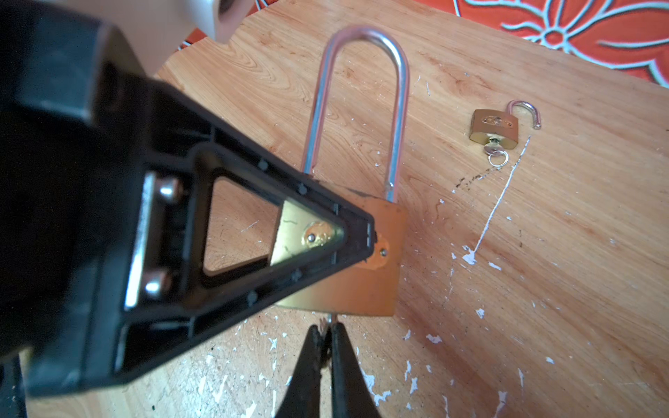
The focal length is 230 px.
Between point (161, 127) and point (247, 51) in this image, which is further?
point (247, 51)

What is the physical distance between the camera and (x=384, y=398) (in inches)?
6.76

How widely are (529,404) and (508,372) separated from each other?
19mm

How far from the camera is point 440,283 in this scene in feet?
0.680

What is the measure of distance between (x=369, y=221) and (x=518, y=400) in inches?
7.38

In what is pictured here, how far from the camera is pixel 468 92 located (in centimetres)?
32.5

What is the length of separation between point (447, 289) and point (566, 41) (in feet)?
1.432

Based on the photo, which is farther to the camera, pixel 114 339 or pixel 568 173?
pixel 568 173

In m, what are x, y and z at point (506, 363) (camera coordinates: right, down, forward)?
(0.136, 0.114, 0.176)

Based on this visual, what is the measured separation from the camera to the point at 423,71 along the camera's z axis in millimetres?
356

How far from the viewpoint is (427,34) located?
0.405 m

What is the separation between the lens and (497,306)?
0.195 metres

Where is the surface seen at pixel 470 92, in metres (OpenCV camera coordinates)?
(0.200, -0.141, 0.324)

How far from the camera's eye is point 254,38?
442 millimetres

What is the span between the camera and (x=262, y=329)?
0.200 meters

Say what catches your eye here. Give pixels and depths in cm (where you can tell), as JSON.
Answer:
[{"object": "small brass padlock", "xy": [494, 129], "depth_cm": 26.9}, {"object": "long steel shackle", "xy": [362, 34]}, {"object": "small key", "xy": [330, 319]}, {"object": "wooden table", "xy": [543, 289], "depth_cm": 19.8}]

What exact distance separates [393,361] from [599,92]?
1.346 feet

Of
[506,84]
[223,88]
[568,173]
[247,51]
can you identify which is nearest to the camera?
[568,173]
